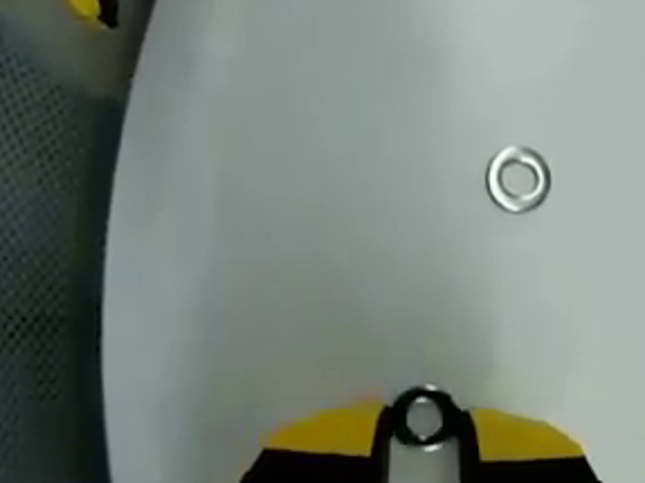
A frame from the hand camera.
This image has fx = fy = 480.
depth reading for the loose washer at (518,180) = 127 mm.
camera range to the small washer at (421,416) = 122 mm.
point (126,311) distance to camera = 143 mm.
camera depth of point (156,185) = 148 mm.
